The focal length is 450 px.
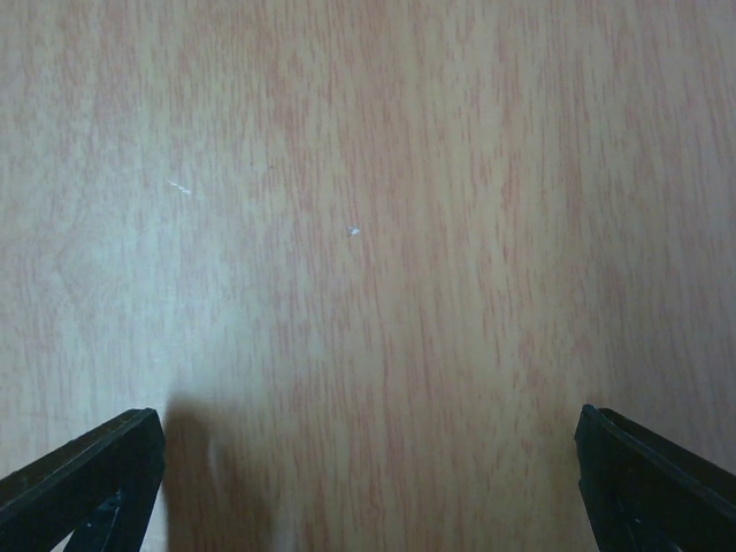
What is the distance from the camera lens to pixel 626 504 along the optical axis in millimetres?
78

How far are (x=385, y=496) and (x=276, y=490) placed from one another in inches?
0.95

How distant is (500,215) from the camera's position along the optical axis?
104 millimetres

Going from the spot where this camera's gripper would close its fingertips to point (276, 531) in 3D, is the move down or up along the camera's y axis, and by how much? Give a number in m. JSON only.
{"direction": "down", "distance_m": 0.023}

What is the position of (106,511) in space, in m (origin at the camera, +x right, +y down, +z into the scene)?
(-0.046, 0.043, 0.080)

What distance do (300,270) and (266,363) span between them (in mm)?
22

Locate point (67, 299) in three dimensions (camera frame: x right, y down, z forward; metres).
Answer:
(-0.070, 0.006, 0.105)

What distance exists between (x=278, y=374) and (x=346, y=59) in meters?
0.077

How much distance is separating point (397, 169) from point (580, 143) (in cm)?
4.3

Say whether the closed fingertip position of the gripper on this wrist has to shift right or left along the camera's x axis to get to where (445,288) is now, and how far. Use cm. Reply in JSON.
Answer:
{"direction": "right", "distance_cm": 1.8}

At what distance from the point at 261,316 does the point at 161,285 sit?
25mm

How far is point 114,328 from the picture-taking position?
4.10 inches

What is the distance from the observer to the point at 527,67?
0.108 m

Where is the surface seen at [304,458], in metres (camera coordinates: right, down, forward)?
(-0.013, 0.041, 0.100)

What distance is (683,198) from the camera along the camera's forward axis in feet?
0.339

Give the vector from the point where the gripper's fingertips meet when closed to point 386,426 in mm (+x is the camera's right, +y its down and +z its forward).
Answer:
(4, 0, 4)

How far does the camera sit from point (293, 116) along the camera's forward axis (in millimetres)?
109

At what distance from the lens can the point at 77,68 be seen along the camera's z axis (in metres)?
0.112

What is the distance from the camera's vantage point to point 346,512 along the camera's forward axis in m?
0.098

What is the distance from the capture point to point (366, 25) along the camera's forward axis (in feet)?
0.363

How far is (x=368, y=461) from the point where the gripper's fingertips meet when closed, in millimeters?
9

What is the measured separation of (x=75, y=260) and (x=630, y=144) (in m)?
0.134
